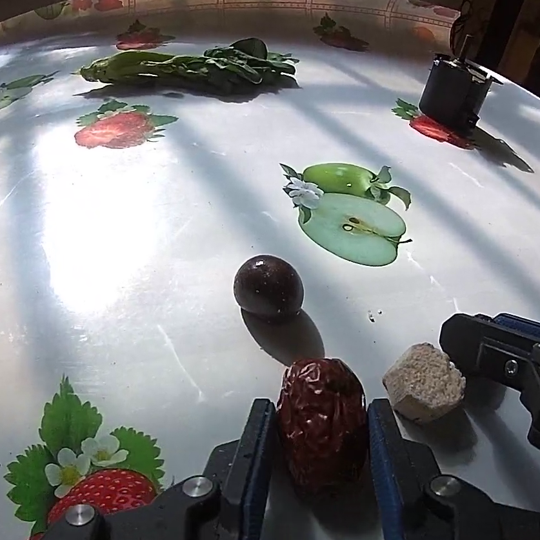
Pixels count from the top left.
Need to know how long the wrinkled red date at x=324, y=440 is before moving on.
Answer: Approximately 3.9 centimetres.
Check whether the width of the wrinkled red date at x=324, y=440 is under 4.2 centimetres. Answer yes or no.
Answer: Yes.
